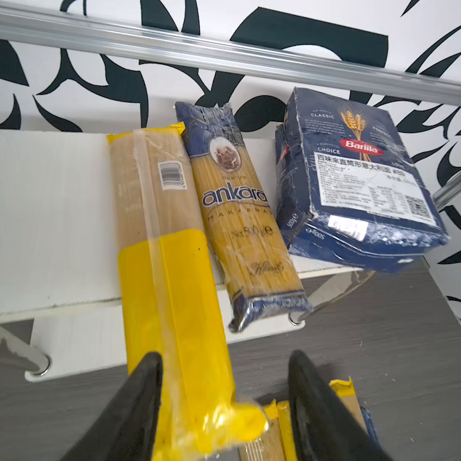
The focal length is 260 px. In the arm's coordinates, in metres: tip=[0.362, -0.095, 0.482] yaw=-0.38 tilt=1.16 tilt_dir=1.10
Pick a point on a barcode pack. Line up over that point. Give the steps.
Barcode pack: at (357, 215)
Going straight down, the gripper lands at: (192, 398)
Offset right in the picture ≈ 0.136 m
Offset up in the picture ≈ 0.131 m
Picture right, in the arm's axes = (cos(yaw), sin(yaw)) = (cos(-0.38), sin(-0.38)) = (0.929, -0.371)
Picture up, in the arm's axes = (-sin(yaw), cos(yaw)) = (0.371, 0.929)
Move = offset right × picture right + offset up × picture up = 0.136 × (0.929, -0.371) + 0.131 × (0.371, 0.929) = (0.175, 0.071) m
Goal = tip + move = (0.362, -0.095) + (0.175, 0.071) = (0.537, -0.024) m
Distance to move = √(0.175² + 0.071²) = 0.189 m
Lined up already (within 0.02 m)? 0.189 ≥ 0.02, so no
